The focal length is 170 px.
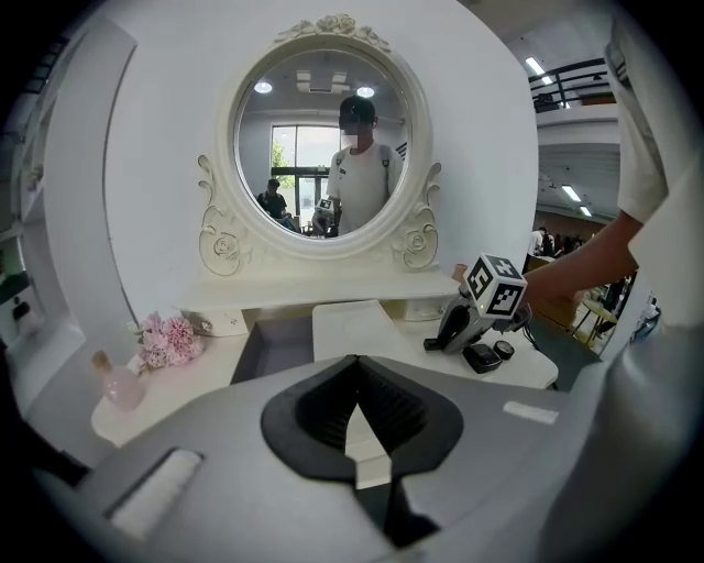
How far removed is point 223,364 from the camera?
24.5 centimetres

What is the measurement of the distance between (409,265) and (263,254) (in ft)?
1.305

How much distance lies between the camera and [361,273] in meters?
0.449

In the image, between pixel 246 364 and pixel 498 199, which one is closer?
pixel 246 364

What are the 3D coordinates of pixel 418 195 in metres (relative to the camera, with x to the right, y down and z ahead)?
(0.167, -0.215, 0.391)

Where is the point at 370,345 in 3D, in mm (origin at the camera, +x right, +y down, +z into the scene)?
(24, 102, 236)

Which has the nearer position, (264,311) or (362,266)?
(264,311)

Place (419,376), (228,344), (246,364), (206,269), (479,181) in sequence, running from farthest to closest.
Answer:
1. (479,181)
2. (206,269)
3. (228,344)
4. (246,364)
5. (419,376)

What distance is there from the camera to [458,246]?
0.528 meters

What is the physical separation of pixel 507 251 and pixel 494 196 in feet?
0.898

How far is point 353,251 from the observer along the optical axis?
41.4cm

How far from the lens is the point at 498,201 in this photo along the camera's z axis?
1.630 feet

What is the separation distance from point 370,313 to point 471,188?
53.6 centimetres

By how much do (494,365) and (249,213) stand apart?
0.604m

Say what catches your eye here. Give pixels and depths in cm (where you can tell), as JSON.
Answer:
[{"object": "small round black pot", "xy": [504, 350]}, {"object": "round mirror", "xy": [330, 144]}, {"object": "black compact", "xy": [481, 359], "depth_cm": 25.9}]

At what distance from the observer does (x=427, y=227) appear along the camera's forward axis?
1.440 ft

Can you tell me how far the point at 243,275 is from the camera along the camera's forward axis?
382mm

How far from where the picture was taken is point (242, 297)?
31.5cm
